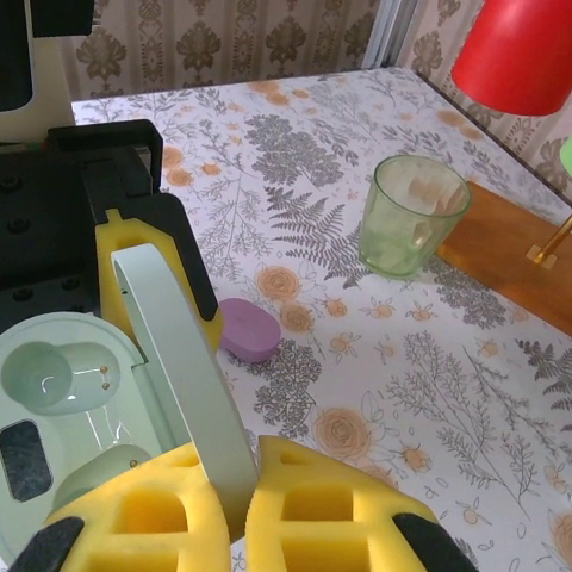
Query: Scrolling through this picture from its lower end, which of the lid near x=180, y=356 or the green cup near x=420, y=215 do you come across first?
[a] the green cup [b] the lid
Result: b
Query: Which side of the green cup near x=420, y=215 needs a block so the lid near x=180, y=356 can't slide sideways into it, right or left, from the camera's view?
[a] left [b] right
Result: a
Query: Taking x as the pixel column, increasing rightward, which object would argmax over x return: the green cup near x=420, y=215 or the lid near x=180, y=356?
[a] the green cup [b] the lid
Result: a
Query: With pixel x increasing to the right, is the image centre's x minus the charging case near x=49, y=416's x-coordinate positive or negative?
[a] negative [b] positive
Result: b
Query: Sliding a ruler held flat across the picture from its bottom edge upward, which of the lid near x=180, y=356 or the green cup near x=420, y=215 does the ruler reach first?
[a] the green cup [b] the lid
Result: b
